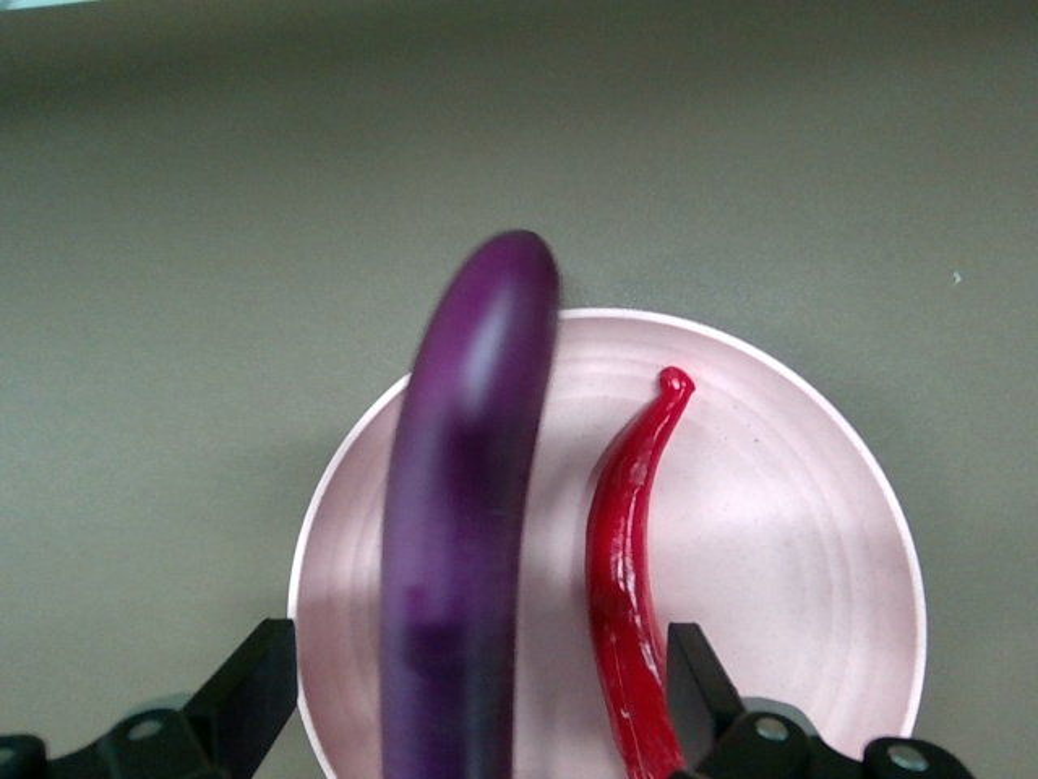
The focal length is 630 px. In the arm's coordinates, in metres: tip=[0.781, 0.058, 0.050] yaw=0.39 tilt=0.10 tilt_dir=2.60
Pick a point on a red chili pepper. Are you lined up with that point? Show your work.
Red chili pepper: at (625, 628)
Spot straight below the gripper: (493, 608)
Gap right in the picture: about 0.040 m
Gap up in the picture: about -0.015 m
Picture right, in the arm's axes = (cos(yaw), sin(yaw)) = (cos(0.39), sin(0.39)) = (0.925, 0.380)
Picture up, in the arm's axes = (-sin(yaw), cos(yaw)) = (-0.380, 0.925)
Move = gap right * picture right + gap up * picture up = 0.040 * (0.925, 0.380) + (-0.015) * (-0.380, 0.925) = (0.043, 0.001) m
Target = tip + move = (0.781, 0.058) + (0.043, 0.001) = (0.824, 0.059) m
Length of the move = sqrt(0.043^2 + 0.001^2) = 0.043 m
Lined up (within 0.02 m)? 0.043 >= 0.02, so no
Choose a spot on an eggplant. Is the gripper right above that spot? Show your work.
Eggplant: at (477, 385)
Spot straight below the gripper: (493, 608)
Gap right in the picture: about -0.004 m
Gap up in the picture: about 0.066 m
Picture right, in the arm's axes = (cos(yaw), sin(yaw)) = (cos(0.39), sin(0.39)) = (0.925, 0.380)
Picture up, in the arm's axes = (-sin(yaw), cos(yaw)) = (-0.380, 0.925)
Move = gap right * picture right + gap up * picture up = -0.004 * (0.925, 0.380) + 0.066 * (-0.380, 0.925) = (-0.029, 0.060) m
Target = tip + move = (0.781, 0.058) + (-0.029, 0.060) = (0.752, 0.118) m
Length of the move = sqrt((-0.029)^2 + 0.060^2) = 0.067 m
Lined up (within 0.02 m)? 0.067 >= 0.02, so no
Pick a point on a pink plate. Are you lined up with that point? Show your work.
Pink plate: at (780, 542)
Spot straight below the gripper: (493, 608)
Gap right in the picture: about 0.095 m
Gap up in the picture: about 0.010 m
Picture right, in the arm's axes = (cos(yaw), sin(yaw)) = (cos(0.39), sin(0.39)) = (0.925, 0.380)
Picture up, in the arm's axes = (-sin(yaw), cos(yaw)) = (-0.380, 0.925)
Move = gap right * picture right + gap up * picture up = 0.095 * (0.925, 0.380) + 0.010 * (-0.380, 0.925) = (0.084, 0.045) m
Target = tip + move = (0.781, 0.058) + (0.084, 0.045) = (0.865, 0.103) m
Length of the move = sqrt(0.084^2 + 0.045^2) = 0.095 m
Lined up (within 0.02 m)? 0.095 >= 0.02, so no
